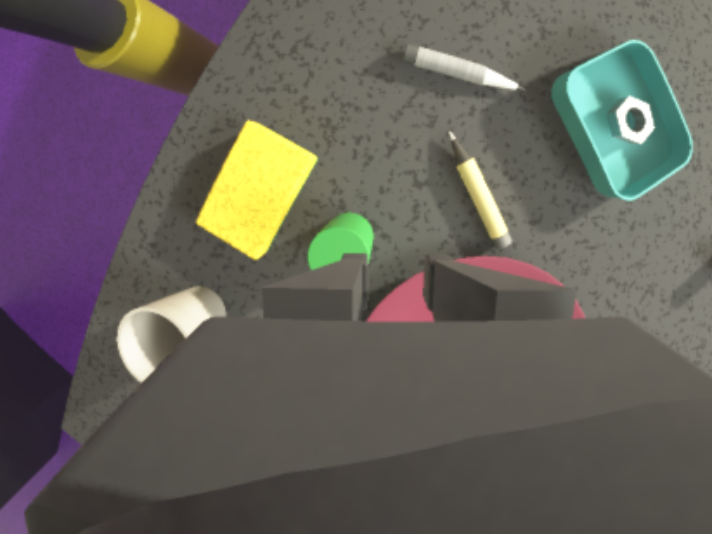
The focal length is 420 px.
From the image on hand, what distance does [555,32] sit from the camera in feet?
1.030

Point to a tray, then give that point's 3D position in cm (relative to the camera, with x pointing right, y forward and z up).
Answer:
(595,106), at (22.0, 32.5, 14.7)

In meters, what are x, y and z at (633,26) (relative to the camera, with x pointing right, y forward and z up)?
(0.271, 0.303, 0.234)

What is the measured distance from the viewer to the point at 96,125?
1100mm

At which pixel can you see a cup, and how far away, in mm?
(158, 333), 361 mm

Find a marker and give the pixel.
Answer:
(480, 196)

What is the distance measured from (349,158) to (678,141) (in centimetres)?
32.2

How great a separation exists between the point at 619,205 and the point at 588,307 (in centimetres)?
10.6

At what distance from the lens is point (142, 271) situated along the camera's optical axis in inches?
15.66

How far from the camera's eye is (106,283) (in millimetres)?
405

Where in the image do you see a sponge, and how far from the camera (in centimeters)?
(255, 189), 33.8 centimeters

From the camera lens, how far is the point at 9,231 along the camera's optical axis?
121.3cm

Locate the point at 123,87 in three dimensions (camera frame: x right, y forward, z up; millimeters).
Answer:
(-711, 1067, 535)

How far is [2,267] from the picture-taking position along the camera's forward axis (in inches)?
49.32

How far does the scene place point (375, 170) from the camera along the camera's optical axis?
0.358 meters

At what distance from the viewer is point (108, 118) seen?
1.092 metres

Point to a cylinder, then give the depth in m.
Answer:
(340, 240), 0.286 m

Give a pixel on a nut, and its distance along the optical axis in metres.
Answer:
(638, 115), 0.313 metres

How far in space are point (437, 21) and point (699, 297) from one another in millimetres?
404
